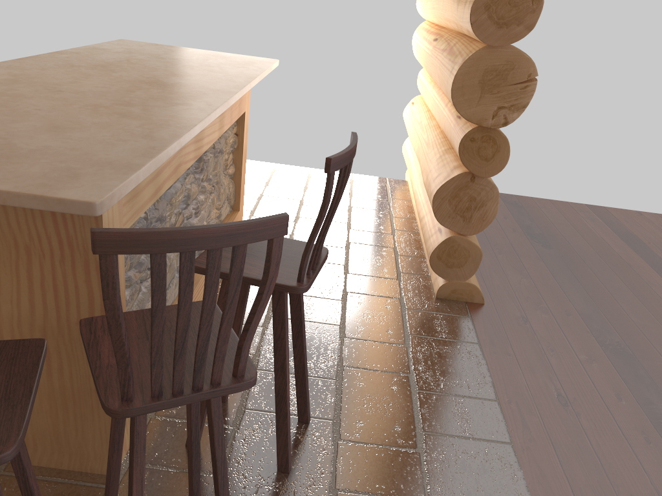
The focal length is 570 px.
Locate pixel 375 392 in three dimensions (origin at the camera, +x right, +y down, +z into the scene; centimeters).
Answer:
(22, 72, 284)

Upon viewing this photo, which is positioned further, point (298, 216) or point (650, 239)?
point (650, 239)

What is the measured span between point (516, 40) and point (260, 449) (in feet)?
7.80

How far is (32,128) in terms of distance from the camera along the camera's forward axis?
6.08ft

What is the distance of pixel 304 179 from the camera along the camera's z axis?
5823 millimetres

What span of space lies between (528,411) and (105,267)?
7.79 ft

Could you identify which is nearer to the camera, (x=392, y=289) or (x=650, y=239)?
(x=392, y=289)

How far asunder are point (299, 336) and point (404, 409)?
738mm

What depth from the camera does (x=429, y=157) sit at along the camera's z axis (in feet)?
13.5

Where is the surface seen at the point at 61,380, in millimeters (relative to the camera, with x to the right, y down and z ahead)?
(-945, 464, 2012)

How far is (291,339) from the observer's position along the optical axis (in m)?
3.17

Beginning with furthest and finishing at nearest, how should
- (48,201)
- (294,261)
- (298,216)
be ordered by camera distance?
(298,216), (294,261), (48,201)

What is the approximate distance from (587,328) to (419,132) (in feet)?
6.96

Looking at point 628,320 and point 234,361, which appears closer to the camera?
point 234,361

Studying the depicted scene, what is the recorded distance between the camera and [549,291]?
412cm

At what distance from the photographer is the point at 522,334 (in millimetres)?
3514

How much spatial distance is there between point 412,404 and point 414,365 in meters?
0.33

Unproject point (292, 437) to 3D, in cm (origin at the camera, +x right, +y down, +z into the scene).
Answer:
(-17, 82, 249)

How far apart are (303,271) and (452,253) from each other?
1942 millimetres

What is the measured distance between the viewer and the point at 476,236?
4947 mm

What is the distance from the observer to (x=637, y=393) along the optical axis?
3094mm

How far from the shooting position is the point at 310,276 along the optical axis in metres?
2.02

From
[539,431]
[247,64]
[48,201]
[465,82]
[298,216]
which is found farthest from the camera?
[298,216]
